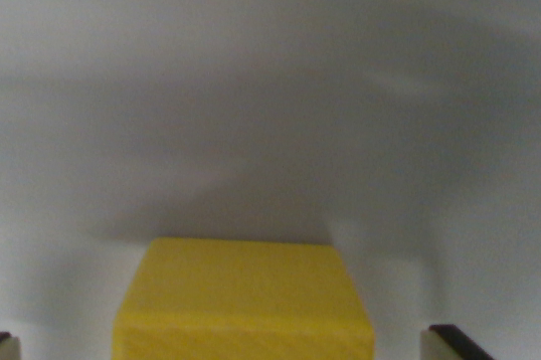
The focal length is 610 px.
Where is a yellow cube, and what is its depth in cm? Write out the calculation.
Pixel: (204, 299)
Opposite edges: (124, 299), (358, 299)
Size in pixels = 358 - 124 = 234 px
True size ≈ 4.1 cm
Depth = focal length * true size / size in pixels = 610 * 4.1 / 234 = 10.7 cm
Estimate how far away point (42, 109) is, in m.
0.135
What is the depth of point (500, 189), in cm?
13.6
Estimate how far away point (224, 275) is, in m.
0.117
